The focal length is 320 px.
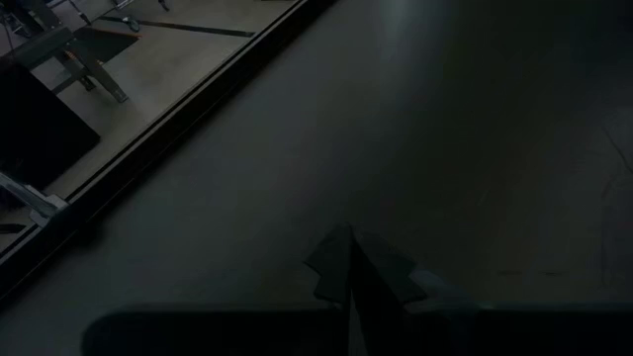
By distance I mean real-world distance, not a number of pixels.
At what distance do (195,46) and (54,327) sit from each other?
272.9 centimetres

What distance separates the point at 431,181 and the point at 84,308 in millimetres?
245

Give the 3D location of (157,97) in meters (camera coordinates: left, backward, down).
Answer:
(1.101, -2.181, -0.572)

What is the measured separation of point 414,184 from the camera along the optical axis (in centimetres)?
20.2

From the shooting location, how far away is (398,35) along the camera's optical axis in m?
0.319

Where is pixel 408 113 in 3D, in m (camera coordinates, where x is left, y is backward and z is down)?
(-0.069, -0.244, -0.052)

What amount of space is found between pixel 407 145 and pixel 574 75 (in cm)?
12.9

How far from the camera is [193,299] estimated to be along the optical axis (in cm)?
19.5

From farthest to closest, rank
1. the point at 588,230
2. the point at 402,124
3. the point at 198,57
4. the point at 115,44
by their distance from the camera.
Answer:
the point at 115,44, the point at 198,57, the point at 402,124, the point at 588,230

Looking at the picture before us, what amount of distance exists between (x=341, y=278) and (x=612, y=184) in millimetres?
182

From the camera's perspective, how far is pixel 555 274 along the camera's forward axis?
0.473ft

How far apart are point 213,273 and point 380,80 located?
20.5 centimetres

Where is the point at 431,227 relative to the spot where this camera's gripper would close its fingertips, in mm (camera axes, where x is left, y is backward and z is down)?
(-53, -69, 7)

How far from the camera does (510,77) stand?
240 millimetres

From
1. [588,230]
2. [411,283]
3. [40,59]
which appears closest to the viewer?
[411,283]

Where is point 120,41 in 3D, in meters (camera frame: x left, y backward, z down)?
(1.944, -3.108, -1.371)

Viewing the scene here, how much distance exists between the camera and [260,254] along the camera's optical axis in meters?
0.202

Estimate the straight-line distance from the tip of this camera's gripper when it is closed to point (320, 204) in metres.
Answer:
0.104

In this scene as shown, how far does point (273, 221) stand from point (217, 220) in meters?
0.045

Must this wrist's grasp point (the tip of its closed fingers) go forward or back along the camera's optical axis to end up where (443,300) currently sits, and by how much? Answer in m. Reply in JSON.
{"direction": "back", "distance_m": 0.051}

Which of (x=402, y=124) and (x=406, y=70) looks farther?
(x=406, y=70)

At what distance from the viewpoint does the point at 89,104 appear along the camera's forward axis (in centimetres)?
240.4

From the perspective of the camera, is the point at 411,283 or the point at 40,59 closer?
the point at 411,283

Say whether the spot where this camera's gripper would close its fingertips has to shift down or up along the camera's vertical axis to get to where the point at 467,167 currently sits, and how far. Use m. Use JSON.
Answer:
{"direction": "up", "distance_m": 0.027}

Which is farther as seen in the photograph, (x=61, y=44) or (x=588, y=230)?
(x=61, y=44)

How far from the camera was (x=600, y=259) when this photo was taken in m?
0.143

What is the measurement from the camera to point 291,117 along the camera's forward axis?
28.2 centimetres
